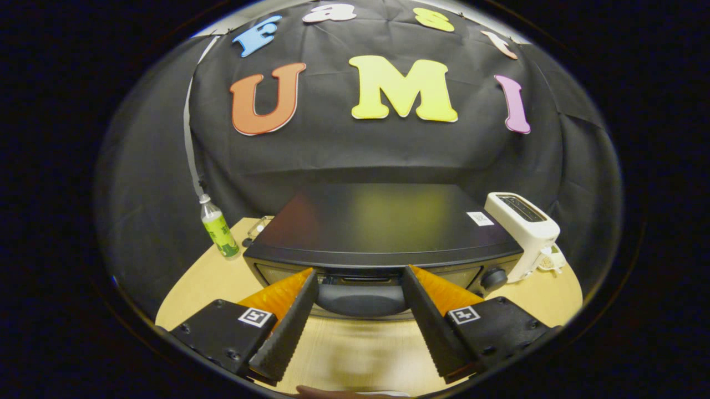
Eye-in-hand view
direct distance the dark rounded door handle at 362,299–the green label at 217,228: 0.411 metres
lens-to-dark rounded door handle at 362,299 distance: 0.137 metres
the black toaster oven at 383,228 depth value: 0.210 metres
